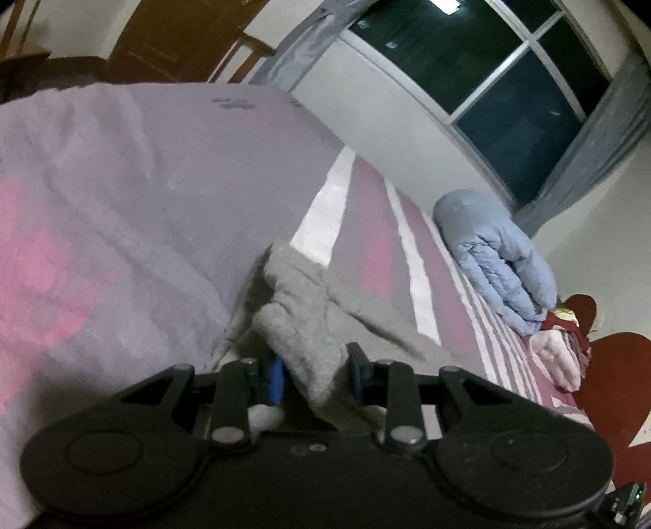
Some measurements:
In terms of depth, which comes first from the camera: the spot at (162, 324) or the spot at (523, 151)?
the spot at (162, 324)

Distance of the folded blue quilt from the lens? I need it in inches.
35.6 inches

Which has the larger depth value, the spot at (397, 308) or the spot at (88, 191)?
the spot at (397, 308)

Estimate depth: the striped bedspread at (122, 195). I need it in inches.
7.5 inches

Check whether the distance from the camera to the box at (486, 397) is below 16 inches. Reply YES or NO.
not in frame

